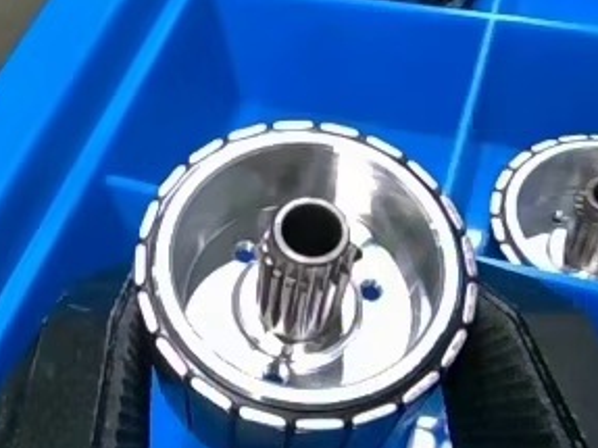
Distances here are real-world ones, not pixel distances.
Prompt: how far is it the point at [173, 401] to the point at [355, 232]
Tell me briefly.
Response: Best guess: 1.1 inches.

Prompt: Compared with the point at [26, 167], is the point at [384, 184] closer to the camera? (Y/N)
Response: Y.

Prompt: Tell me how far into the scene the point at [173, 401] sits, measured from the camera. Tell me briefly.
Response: 3.5 inches, roughly.

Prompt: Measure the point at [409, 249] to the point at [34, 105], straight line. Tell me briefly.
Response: 2.8 inches

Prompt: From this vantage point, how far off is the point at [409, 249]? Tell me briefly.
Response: Maybe 3.7 inches.

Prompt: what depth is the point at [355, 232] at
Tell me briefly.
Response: Around 3.8 inches.

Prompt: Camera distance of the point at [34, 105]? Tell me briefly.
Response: Around 5.2 inches.

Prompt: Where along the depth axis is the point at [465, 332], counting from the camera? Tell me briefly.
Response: I'd say 3.4 inches.

